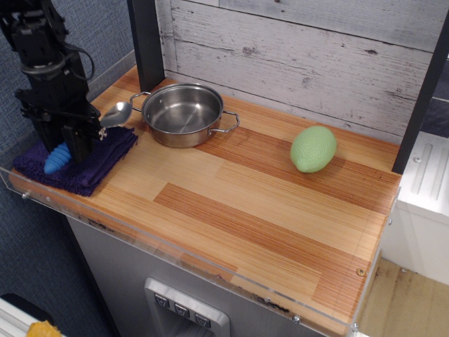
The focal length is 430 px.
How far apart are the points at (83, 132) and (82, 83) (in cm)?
4.9
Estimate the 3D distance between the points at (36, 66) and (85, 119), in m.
0.067
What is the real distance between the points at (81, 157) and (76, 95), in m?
0.064
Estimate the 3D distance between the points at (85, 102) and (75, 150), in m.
0.051
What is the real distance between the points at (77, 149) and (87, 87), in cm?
6.4
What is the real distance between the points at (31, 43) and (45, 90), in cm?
4.7
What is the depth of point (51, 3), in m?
0.361
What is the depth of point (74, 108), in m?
0.410
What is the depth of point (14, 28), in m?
0.361
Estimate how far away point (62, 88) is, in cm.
40.2
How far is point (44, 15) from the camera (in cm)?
37.9
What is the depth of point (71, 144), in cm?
42.8
